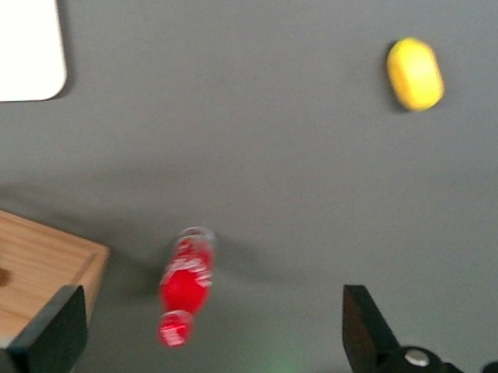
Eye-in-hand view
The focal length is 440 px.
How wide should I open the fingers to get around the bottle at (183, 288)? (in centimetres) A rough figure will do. ~5 cm
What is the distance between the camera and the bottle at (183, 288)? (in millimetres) ~473 mm
